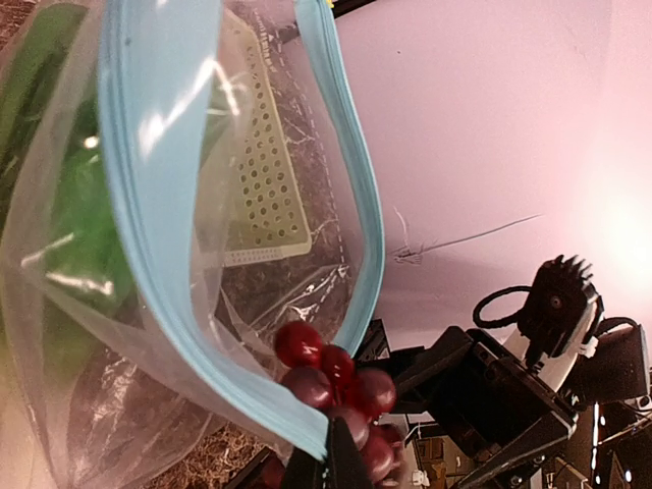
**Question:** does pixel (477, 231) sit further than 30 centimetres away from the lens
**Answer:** Yes

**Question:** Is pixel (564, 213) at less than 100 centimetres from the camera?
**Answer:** Yes

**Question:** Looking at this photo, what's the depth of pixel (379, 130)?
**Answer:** Approximately 71.5 centimetres

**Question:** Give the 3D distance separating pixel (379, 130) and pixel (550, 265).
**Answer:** Approximately 60.9 centimetres

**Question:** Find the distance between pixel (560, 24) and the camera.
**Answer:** Approximately 51.6 centimetres

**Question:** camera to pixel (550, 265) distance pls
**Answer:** Approximately 16.3 centimetres

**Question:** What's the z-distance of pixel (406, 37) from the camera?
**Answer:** Approximately 66.6 centimetres

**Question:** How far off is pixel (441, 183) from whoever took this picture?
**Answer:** Approximately 67.2 centimetres

